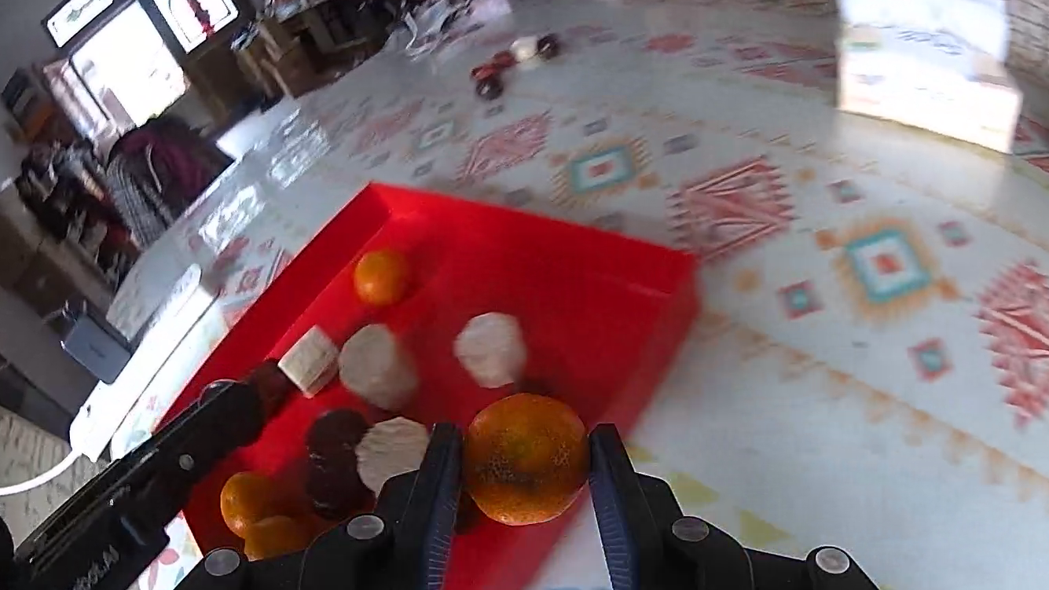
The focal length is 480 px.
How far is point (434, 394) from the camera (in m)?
0.23
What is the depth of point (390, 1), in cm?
287.1
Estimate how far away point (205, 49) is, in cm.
363.0
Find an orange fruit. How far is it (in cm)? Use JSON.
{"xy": [524, 461], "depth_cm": 11.0}
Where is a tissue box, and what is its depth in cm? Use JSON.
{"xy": [882, 82], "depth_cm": 22.0}
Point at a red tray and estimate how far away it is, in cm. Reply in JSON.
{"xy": [603, 305], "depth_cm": 22.6}
